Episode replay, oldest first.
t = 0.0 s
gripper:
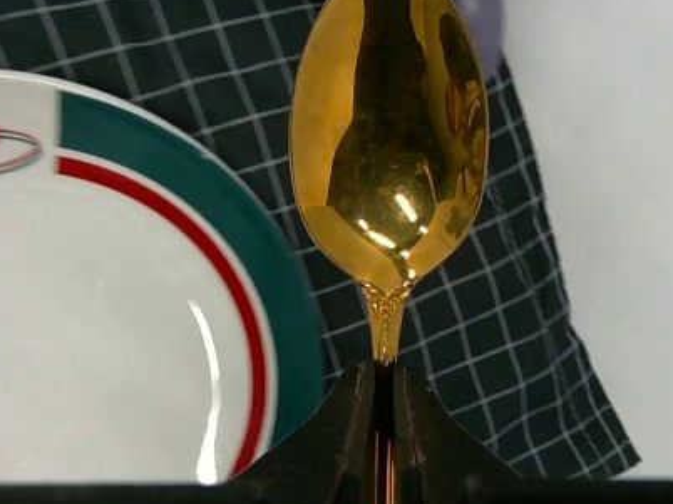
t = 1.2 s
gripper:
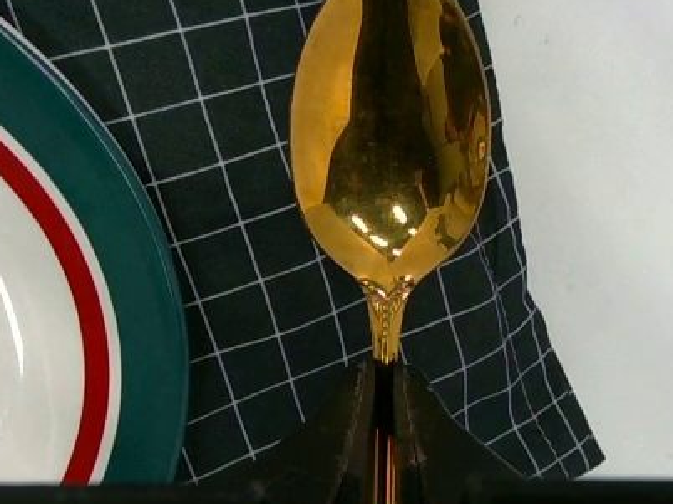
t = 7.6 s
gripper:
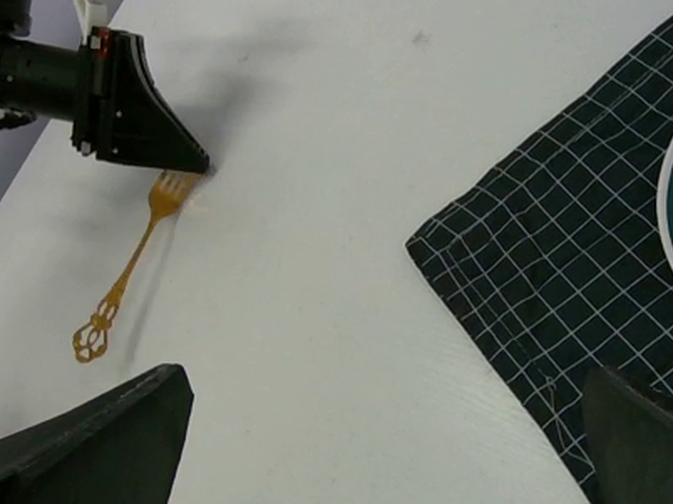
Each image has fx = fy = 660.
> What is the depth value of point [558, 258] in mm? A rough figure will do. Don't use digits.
Three hundred sixty-one millimetres.
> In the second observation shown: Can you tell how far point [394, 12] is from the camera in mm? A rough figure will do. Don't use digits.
One hundred twenty-four millimetres.
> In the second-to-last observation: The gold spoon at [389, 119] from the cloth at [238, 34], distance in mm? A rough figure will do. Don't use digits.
Sixty-five millimetres.
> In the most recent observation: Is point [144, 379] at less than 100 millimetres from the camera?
No.
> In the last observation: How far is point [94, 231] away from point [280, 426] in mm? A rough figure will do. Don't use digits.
Three hundred eighteen millimetres.
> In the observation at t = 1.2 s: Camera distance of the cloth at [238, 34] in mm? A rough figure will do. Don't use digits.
One hundred seventy-two millimetres.
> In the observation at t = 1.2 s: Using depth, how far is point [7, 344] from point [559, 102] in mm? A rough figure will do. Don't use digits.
One hundred seventy-nine millimetres.
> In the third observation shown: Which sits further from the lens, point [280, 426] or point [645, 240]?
Point [280, 426].
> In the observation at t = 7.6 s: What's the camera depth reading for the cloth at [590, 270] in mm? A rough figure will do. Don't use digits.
Three hundred forty-six millimetres.
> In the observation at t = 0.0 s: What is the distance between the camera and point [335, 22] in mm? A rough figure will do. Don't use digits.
One hundred twenty-eight millimetres.
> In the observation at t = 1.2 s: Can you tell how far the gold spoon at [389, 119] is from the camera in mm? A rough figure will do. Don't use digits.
One hundred twenty-five millimetres.
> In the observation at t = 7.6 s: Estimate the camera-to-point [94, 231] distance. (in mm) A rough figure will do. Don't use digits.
Six hundred thirty-eight millimetres.
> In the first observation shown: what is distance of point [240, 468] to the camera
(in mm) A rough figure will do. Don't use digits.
Eighty-five millimetres.
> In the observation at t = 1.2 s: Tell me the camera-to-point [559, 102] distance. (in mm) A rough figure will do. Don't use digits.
Two hundred eighteen millimetres.
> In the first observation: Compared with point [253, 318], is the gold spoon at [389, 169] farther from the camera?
No.
